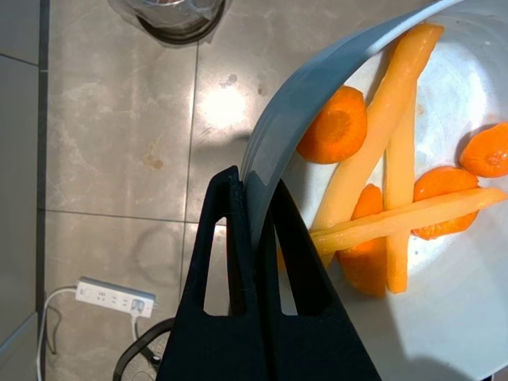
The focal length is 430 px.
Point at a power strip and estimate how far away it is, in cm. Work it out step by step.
Position in the image: (99, 293)
Opposite edges: (76, 287), (154, 307)
Size in pixels = sqrt((154 - 76)^2 + (307 - 287)^2) = 81 px
Physical size: about 21.5 cm
Distance from the camera = focal length * physical size / size in pixels = 430 * 21.5 / 81 = 114.1 cm
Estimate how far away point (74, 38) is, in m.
1.07
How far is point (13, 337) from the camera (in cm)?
97.3
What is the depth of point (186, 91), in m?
1.09
